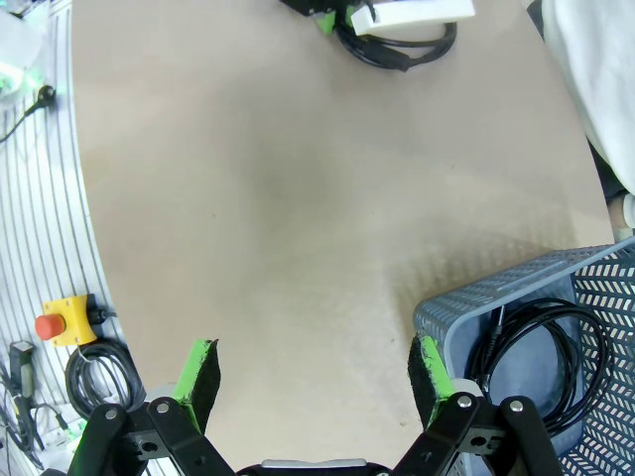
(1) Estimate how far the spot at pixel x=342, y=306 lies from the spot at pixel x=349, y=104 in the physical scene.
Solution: 8.1 in
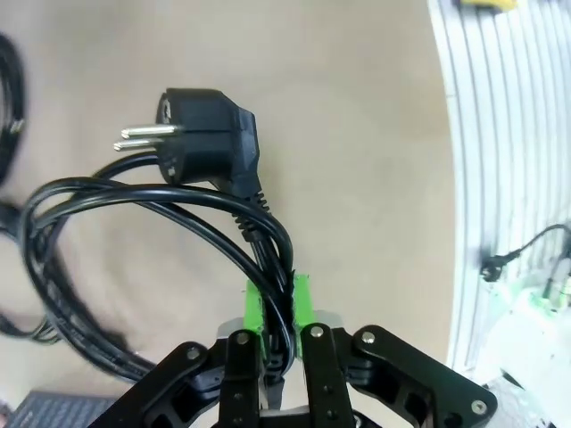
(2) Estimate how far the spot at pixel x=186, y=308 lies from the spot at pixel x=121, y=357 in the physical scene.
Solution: 3.0 in
